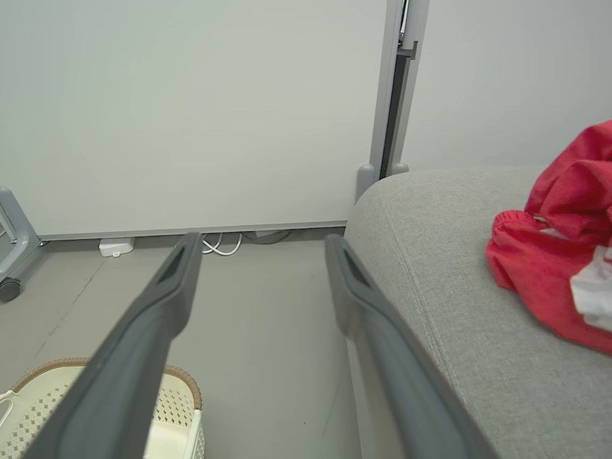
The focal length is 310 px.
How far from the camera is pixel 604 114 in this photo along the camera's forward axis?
0.74 metres

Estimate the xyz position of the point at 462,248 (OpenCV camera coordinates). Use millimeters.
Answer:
(157, 19, 335)

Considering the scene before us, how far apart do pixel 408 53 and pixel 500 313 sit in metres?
0.56

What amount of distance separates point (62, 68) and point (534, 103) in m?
1.01

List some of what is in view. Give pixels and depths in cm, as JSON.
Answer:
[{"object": "seat", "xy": [453, 306], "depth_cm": 28.4}]

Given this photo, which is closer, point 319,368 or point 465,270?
point 465,270

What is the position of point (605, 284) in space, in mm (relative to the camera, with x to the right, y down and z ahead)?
(196, 36, 220)

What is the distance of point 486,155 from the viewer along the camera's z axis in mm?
787

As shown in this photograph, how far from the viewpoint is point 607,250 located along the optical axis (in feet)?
0.77

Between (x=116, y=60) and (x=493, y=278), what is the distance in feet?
2.41

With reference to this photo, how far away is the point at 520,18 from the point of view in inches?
24.20

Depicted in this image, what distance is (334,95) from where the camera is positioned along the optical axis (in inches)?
26.43

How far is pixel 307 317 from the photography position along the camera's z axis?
0.70 meters

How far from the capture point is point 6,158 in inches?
26.32

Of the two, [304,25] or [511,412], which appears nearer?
[511,412]

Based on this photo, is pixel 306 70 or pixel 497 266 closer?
pixel 497 266

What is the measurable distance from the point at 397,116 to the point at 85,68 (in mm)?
679

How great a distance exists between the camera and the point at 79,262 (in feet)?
2.72
